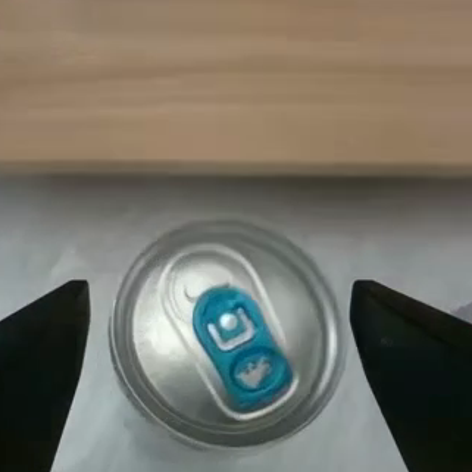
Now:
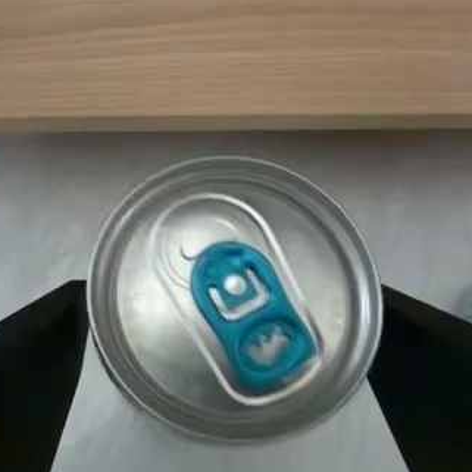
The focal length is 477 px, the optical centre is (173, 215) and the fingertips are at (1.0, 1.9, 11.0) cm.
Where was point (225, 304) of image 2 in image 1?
[220, 337]
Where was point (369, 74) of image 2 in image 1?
[356, 126]
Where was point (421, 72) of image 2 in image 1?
[402, 125]
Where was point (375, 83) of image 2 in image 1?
[361, 134]
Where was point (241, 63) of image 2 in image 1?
[237, 114]
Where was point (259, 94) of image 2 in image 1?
[253, 143]
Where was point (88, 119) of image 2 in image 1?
[96, 162]
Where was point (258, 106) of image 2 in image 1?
[252, 154]
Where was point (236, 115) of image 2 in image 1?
[231, 161]
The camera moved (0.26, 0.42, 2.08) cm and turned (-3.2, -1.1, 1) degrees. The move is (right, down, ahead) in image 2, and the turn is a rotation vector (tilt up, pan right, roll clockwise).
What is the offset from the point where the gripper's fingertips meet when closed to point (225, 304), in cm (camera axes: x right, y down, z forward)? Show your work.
Same point in image 1: (220, 337)
Lens distortion: small
Without the rotation = (220, 337) rotated by (3.2, 1.1, -1) degrees = (230, 308)
Shift in x = 230 − 225 = 5 px, too small to triangulate
Depth ≈ 8.1 cm
Right of the camera = (x − centre x) × depth / focal length = (225 − 173) × 8.1 / 477 = 0.9 cm
Down from the camera = (y − centre y) × depth / focal length = (304 − 215) × 8.1 / 477 = 1.5 cm
Offset = (right, down, depth) − fingertips = (0.9, 1.5, 8.1) − (1.0, 1.9, 11.0) = (-0.1, -0.4, -2.9) cm
Between the fingers? maybe
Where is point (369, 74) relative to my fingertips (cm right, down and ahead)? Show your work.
Same point in image 1: (356, 126)
Lens distortion: small
Without the rotation = (356, 126) rotated by (3.2, 1.1, -1) degrees = (367, 94)
Shift in y = 94 − 74 = 20 px
Pixels from centre = 94 − 215 = -121 px
Depth = (focal length × move down − pixels from centre × move ahead) / shift = (477 × 0.42 − (-121) × 2.08) / 20 = (200.34 − (-251.68)) / 20 = 452.02 / 20 = 22.6 cm
Right of the camera ≈ 9.4 cm
Down from the camera ≈ -6.8 cm
Offset = (right, down, depth) − fingertips = (9.4, -6.8, 22.6) − (1.0, 1.9, 11.0) = (8.4, -8.7, 11.6) cm
Between the fingers? no
